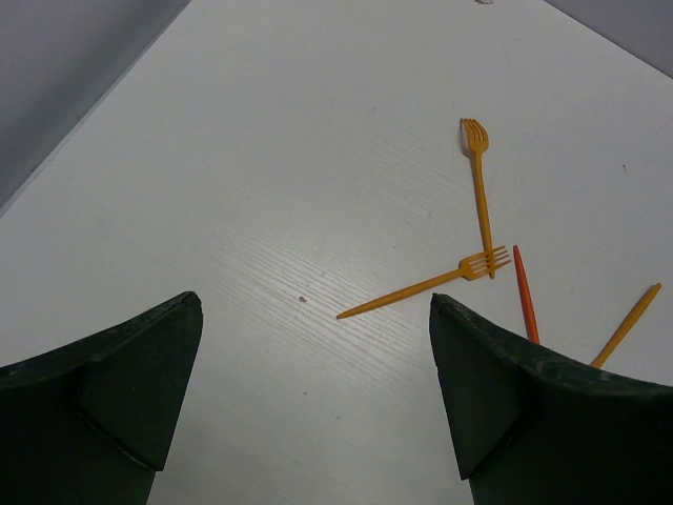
How much more depth does the orange fork located at (481, 179) have than the point at (119, 146)? (Unit: millimetres) -> 57 millimetres
From the camera, how far is the point at (592, 185)? (Unit: millimetres) -> 455 millimetres
Is the point at (444, 166) more remote from the camera than the point at (495, 450)? Yes or no? -> yes
How far away from the viewer does the point at (170, 211) sit? (Unit: millimetres) -> 362 millimetres
